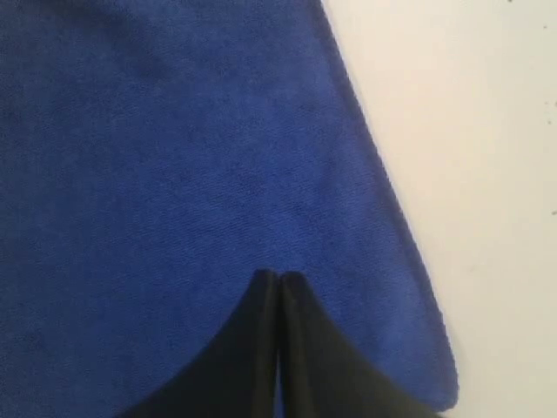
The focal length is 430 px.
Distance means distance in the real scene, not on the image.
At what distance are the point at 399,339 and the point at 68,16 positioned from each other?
0.681ft

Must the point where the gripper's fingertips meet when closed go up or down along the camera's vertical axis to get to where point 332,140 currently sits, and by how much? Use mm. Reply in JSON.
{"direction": "up", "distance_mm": 54}

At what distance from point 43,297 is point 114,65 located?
0.360 feet

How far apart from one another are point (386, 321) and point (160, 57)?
0.503 ft

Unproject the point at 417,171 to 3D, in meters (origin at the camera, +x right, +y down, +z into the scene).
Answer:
(0.060, -0.008, 0.186)

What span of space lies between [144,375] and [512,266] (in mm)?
163

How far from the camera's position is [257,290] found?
102 millimetres

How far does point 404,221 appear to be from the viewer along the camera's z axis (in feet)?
0.60

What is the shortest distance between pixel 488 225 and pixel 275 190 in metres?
0.09

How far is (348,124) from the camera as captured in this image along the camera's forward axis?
18.8 centimetres

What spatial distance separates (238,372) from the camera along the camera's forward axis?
0.07m

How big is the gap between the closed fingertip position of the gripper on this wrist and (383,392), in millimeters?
57

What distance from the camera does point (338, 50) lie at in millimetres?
191

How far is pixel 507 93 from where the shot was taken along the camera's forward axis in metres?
0.18

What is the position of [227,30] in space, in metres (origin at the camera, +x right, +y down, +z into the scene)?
(-0.023, -0.072, 0.195)

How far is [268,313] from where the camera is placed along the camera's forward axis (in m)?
0.09

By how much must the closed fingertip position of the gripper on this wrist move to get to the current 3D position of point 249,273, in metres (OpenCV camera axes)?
(-0.012, 0.004, 0.067)

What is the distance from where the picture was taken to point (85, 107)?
19.9 centimetres

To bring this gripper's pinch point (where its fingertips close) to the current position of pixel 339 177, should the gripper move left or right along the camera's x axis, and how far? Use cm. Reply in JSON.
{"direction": "right", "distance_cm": 2.8}

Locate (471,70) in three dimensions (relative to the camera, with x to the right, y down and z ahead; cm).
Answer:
(8.4, -5.2, 18.7)

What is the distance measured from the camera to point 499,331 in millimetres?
179

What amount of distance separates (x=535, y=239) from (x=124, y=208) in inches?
6.99
